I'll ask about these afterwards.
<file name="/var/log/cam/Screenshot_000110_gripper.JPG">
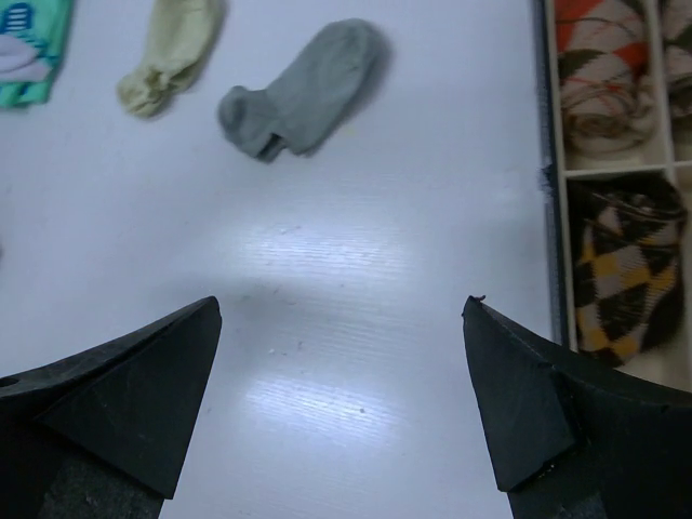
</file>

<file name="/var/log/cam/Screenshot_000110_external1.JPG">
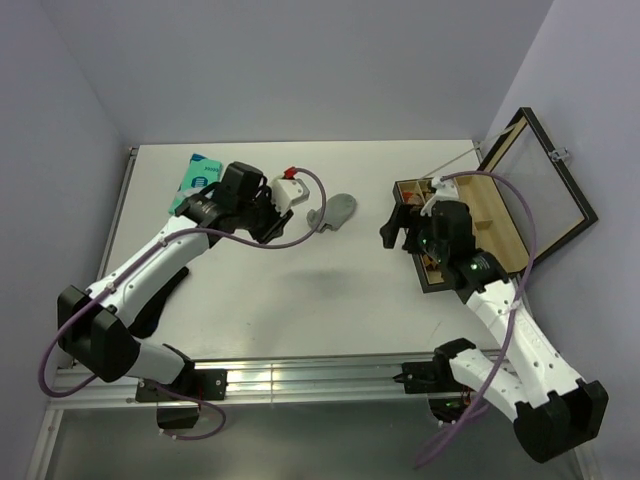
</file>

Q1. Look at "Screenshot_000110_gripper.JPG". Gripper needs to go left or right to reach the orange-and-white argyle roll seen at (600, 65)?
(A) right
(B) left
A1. A

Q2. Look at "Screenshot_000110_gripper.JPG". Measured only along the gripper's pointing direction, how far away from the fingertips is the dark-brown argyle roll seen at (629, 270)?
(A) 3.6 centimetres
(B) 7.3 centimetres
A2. B

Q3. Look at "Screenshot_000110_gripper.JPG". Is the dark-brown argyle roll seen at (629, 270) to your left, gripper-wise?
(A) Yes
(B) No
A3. B

